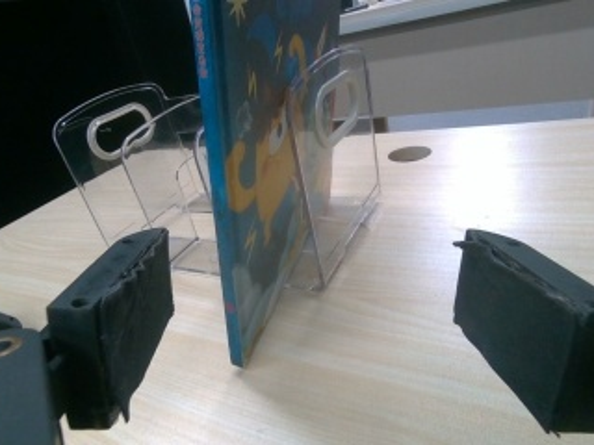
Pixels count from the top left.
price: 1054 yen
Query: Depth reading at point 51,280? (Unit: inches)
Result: 15.9 inches
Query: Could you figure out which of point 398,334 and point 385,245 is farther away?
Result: point 385,245
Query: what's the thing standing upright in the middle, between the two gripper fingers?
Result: a thin blue picture book
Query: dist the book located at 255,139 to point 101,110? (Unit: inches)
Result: 10.2 inches
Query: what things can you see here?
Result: there's a book, a clear plastic rack with handle holes, a light wood table and two dark gripper fingers.
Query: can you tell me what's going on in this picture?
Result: a gripper with two dark fingers is positioned around a blue illustrated book standing in a clear plastic rack on a light wooden table.
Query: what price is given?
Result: the price given is 1054 yen.
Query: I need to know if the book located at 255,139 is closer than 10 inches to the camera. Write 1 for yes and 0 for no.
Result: 1
